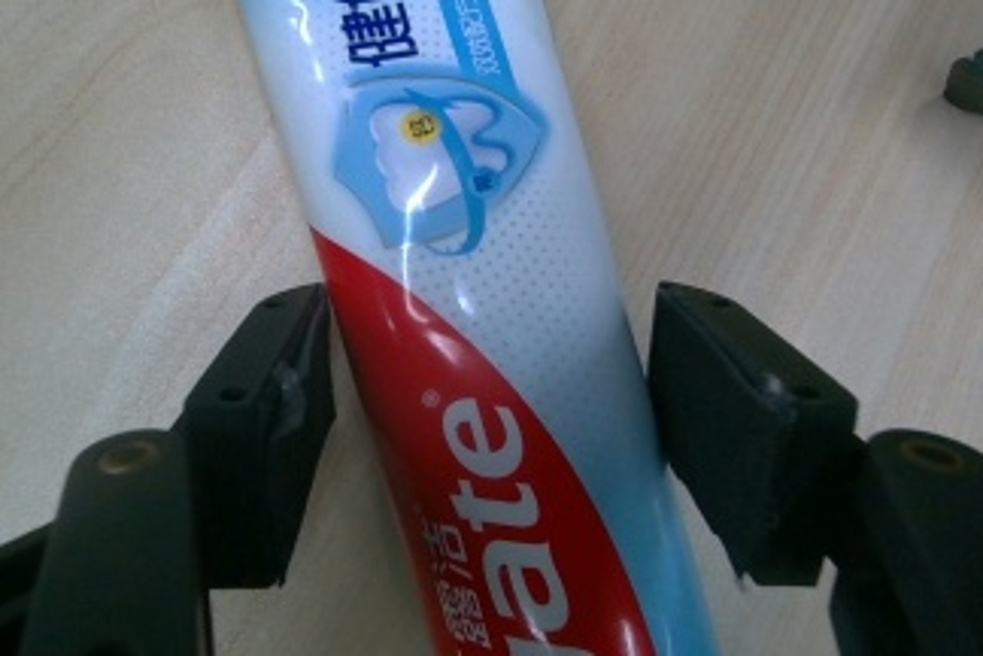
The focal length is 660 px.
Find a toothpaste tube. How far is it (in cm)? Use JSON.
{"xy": [392, 10], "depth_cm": 10.0}
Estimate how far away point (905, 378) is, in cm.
12.9
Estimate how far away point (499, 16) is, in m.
0.102
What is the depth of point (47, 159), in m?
0.109
